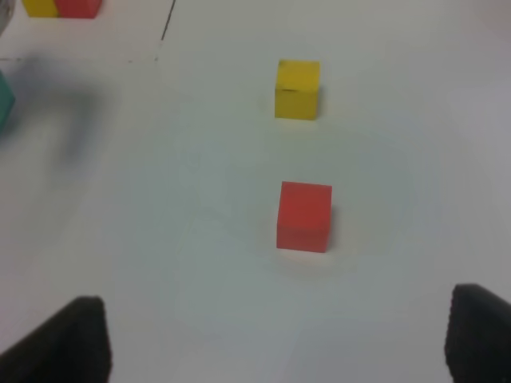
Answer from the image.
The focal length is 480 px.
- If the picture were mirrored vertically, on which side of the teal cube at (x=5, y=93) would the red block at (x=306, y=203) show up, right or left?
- right
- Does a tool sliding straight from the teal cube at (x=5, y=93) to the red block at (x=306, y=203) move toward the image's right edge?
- yes
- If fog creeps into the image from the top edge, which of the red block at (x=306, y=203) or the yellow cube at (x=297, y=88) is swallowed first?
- the yellow cube
